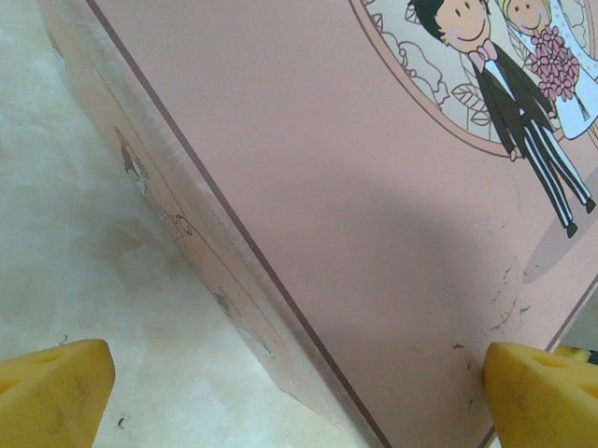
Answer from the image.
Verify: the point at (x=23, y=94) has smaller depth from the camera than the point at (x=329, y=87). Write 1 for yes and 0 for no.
0
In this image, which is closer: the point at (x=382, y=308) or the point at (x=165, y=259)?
The point at (x=382, y=308).
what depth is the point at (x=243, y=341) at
6.1 in.
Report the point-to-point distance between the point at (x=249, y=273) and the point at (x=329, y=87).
2.1 in.
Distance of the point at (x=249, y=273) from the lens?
3.3 in.
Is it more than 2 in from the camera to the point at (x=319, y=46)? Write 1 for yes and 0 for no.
1
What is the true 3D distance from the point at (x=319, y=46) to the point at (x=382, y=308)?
2.7 in.
